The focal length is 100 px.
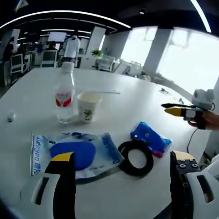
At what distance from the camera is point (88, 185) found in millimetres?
147

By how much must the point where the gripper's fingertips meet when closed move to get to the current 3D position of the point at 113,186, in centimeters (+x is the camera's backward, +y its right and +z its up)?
(-3.2, -0.7, -10.6)

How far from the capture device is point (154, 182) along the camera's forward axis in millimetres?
170

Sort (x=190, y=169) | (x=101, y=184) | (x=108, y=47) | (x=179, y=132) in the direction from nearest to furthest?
(x=190, y=169), (x=101, y=184), (x=179, y=132), (x=108, y=47)

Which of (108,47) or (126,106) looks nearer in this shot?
(126,106)

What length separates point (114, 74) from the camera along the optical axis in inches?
41.83

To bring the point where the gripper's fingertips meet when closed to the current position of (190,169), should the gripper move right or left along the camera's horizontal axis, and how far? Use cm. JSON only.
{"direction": "right", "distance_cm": 6.2}

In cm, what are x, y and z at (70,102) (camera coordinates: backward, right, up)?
(-24.4, -10.5, 1.8)

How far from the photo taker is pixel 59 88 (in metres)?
0.213

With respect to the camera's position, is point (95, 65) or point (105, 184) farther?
point (95, 65)

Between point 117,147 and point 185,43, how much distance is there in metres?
2.966

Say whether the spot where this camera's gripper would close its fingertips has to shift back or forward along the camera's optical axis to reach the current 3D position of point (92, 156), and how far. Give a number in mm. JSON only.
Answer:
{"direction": "forward", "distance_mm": 77}

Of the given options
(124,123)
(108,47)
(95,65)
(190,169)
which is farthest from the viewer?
(108,47)

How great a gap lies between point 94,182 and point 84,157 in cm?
5.9

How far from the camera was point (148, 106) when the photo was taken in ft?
1.793

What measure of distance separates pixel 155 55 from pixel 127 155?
3.187 metres

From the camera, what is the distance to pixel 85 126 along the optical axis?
292 mm

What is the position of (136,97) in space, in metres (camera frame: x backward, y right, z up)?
(-0.610, 0.176, 0.076)

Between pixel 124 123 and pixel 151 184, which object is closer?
pixel 151 184

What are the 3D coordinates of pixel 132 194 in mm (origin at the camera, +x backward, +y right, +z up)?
(-142, 42, -179)

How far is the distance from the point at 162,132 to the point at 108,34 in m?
7.009

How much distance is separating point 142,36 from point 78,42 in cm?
255.1

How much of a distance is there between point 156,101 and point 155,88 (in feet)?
1.768

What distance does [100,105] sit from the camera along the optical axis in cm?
42.2

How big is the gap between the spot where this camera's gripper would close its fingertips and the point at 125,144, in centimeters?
14.0

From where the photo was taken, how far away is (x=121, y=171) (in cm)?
19.0

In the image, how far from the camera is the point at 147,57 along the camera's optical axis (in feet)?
9.077
